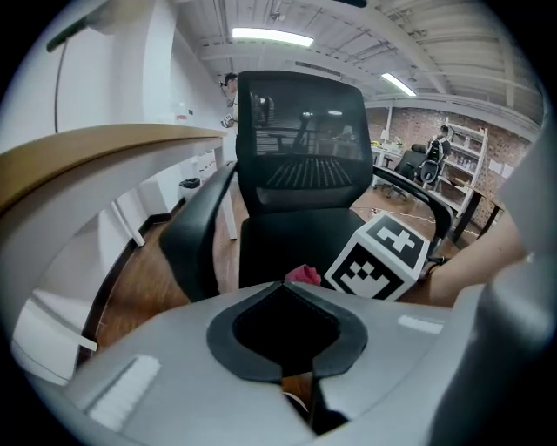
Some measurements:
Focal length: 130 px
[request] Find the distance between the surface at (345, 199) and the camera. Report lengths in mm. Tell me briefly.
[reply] Maybe 512 mm.
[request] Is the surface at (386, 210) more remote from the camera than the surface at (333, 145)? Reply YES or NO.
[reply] YES
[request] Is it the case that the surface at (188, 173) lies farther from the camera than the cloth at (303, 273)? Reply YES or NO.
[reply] YES
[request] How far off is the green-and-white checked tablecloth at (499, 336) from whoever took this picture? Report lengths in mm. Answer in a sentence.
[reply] I don't see a green-and-white checked tablecloth.
